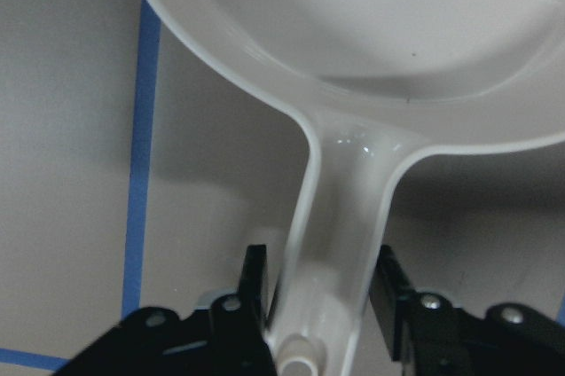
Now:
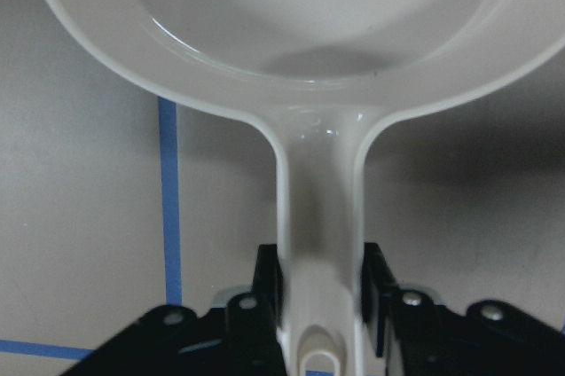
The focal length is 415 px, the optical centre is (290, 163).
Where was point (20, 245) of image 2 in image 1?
out of view
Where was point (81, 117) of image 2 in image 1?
[45, 88]
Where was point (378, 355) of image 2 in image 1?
on the gripper
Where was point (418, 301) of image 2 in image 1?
on the gripper
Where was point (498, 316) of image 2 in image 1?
on the gripper
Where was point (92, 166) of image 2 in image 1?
[53, 144]
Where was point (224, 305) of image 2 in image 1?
on the gripper
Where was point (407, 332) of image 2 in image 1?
on the gripper
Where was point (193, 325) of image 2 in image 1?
on the gripper
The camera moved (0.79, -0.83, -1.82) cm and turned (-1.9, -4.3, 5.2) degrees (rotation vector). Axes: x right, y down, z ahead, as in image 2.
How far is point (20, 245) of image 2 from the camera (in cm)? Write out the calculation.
In image 1: out of view, so can't triangulate
Depth ≈ 25.2 cm
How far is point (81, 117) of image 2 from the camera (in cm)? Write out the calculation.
In image 1: (45, 88)
Lens distortion: small
Corrected for the turn = (45, 88) rotated by (1.9, 4.3, -5.2) degrees = (78, 97)
Parallax in y = 97 - 117 = -20 px
Pixels from centre = 97 - 163 = -66 px
Depth = (focal length * move down - pixels from centre * move ahead) / parallax = (415 * (-0.83) - (-66) * (-1.82)) / (-20) = (-344.45 - 120.12) / (-20) = -464.57 / (-20) = 23.2 cm
